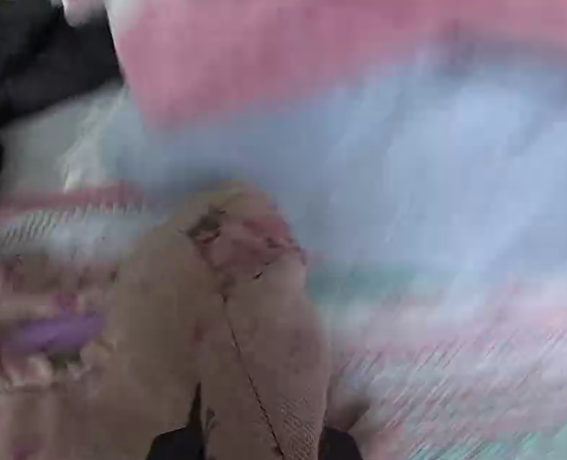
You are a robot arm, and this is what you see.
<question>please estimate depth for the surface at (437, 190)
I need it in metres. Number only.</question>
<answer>0.225</answer>
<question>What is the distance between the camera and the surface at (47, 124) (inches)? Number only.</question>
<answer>19.8</answer>
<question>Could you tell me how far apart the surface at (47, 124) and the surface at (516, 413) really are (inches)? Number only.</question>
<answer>22.7</answer>
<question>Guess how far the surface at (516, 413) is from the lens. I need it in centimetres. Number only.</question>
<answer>20.2</answer>
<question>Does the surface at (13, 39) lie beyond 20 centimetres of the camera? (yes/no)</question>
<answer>Yes.</answer>
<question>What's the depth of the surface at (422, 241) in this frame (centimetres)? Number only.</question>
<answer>24.4</answer>
